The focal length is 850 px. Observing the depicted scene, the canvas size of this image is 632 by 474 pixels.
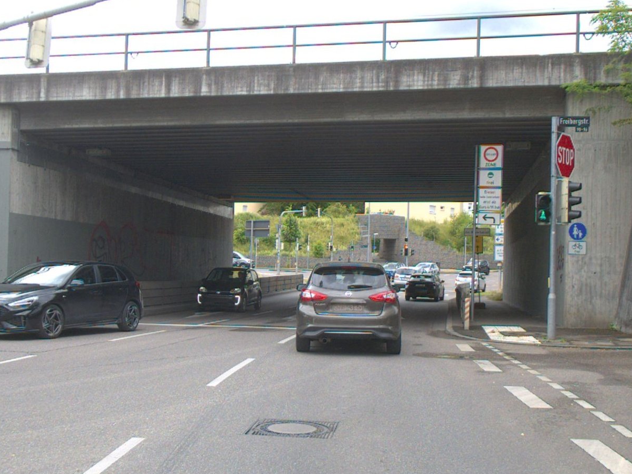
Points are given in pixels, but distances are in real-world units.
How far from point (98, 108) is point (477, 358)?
1359 centimetres

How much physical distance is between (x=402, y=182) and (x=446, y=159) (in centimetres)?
723

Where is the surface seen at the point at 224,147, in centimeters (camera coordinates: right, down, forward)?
(-285, -266, 2618)

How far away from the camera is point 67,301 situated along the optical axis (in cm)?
1608

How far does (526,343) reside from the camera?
17.0m

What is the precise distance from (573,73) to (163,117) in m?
10.4

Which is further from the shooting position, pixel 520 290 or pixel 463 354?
pixel 520 290

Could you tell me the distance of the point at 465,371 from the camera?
11860 mm

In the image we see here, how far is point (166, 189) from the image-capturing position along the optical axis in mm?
35801

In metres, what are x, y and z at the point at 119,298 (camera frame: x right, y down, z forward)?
(-4.18, 1.25, 17.84)

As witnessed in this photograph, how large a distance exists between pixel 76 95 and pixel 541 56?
38.9 ft

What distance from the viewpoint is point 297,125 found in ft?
73.3

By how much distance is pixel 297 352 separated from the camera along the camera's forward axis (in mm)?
14351

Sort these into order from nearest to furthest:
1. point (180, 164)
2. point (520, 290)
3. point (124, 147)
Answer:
1. point (124, 147)
2. point (180, 164)
3. point (520, 290)

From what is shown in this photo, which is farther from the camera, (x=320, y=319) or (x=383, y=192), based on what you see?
(x=383, y=192)

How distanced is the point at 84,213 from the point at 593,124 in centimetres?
1679

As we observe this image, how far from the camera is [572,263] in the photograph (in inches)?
787

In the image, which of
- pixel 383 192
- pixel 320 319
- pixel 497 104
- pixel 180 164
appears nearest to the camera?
pixel 320 319

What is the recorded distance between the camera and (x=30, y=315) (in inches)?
608

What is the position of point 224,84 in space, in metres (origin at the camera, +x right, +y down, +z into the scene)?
(-2.34, -3.74, 21.72)

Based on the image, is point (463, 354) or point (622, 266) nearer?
point (463, 354)

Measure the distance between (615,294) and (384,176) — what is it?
14141mm

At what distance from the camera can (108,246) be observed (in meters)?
29.5
